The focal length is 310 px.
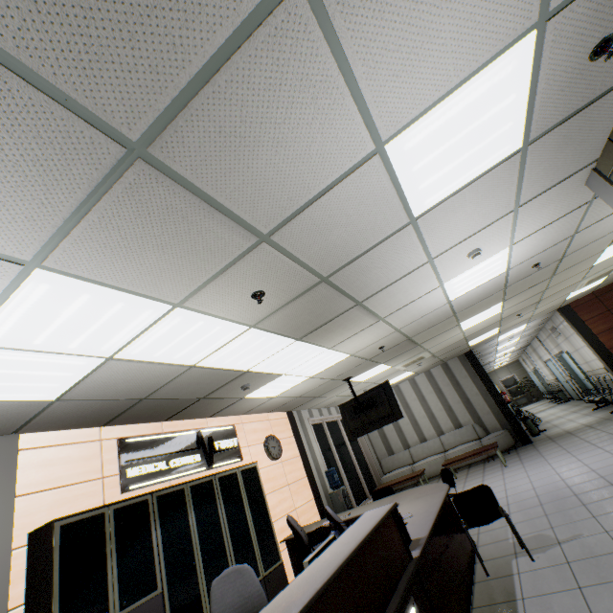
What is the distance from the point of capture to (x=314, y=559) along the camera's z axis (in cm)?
211

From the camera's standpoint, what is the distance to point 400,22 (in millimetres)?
1417

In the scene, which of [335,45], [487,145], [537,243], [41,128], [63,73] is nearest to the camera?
[63,73]

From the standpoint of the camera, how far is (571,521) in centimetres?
397

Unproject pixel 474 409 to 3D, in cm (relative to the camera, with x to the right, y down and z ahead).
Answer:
(584, 358, 1066)

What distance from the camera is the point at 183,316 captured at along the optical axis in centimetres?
281

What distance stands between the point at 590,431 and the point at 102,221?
1132 cm

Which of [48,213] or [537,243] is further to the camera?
[537,243]

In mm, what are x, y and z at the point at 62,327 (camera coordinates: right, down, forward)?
(-1870, 158, 2352)

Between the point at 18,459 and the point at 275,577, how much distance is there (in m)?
4.03

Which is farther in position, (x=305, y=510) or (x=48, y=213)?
(x=305, y=510)

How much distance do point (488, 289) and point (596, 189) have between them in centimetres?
245

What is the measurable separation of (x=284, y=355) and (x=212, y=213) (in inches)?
120

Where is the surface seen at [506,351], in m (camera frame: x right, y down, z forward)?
(10.43, 2.33, 16.00)

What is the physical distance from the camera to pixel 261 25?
125cm

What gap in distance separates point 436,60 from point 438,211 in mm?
1381

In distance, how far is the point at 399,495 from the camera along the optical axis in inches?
217

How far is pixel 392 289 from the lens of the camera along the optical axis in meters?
3.99

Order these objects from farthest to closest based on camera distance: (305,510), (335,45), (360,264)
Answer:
(305,510), (360,264), (335,45)

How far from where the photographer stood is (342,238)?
266 centimetres

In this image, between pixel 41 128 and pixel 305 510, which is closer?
pixel 41 128

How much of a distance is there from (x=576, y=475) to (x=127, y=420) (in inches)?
301

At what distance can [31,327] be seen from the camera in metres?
2.23
